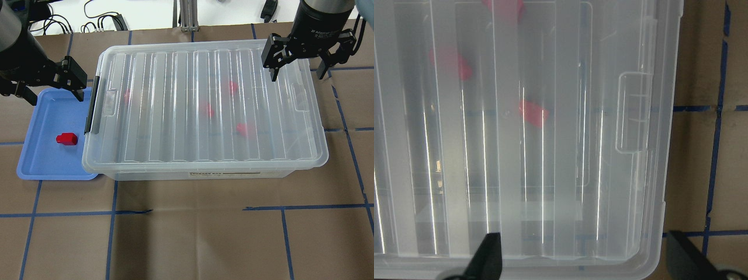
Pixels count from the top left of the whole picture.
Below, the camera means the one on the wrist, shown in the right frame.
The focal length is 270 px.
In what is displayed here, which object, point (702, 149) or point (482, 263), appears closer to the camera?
point (482, 263)

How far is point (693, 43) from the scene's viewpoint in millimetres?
444

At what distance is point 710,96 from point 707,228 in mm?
248

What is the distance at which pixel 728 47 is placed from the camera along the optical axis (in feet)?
1.465

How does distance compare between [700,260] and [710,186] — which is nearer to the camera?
[700,260]

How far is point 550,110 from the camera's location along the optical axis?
307 millimetres

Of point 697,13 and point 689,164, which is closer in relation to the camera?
point 697,13

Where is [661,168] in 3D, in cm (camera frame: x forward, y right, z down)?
(29.8, 10.6, 3.3)

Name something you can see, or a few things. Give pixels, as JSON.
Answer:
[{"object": "lid", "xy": [549, 145]}]

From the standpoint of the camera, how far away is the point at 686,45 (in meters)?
0.444

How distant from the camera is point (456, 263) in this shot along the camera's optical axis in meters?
0.312

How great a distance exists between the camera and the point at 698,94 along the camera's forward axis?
46.0 centimetres

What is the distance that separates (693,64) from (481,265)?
0.456 m

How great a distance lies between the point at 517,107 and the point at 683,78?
0.302m

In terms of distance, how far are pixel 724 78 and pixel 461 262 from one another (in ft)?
1.587

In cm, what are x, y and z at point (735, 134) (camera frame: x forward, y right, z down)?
(47.6, 30.2, -0.7)

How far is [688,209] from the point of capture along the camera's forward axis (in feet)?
1.643

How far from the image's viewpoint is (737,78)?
457mm
